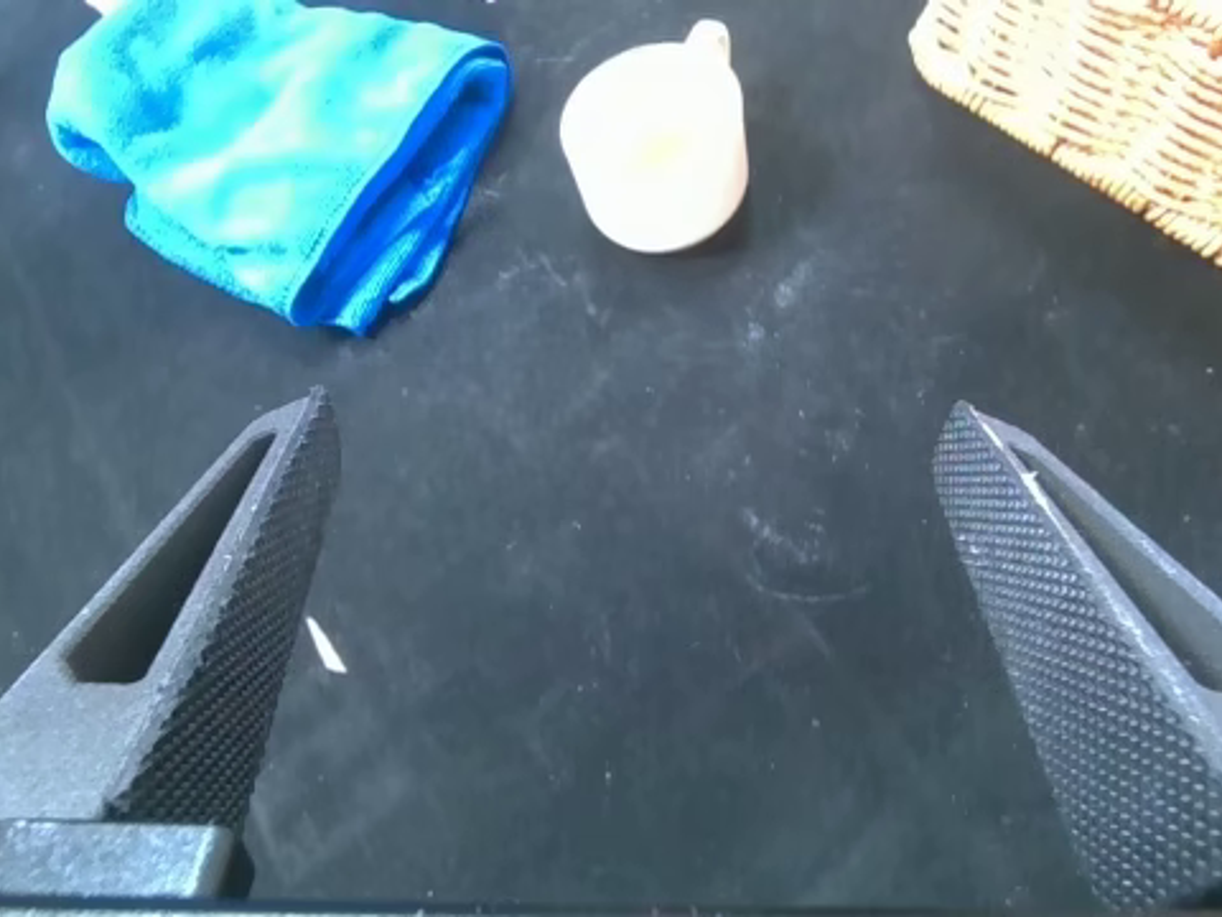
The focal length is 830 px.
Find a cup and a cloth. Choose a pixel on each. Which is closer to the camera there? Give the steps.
Cup: pixel (650, 128), depth ~ 24.5 cm
Cloth: pixel (288, 123), depth ~ 29.5 cm
Compare the depths: 24.5 < 29.5
Answer: cup
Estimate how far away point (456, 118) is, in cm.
30.1
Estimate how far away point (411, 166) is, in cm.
29.2
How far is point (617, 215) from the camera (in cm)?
26.3
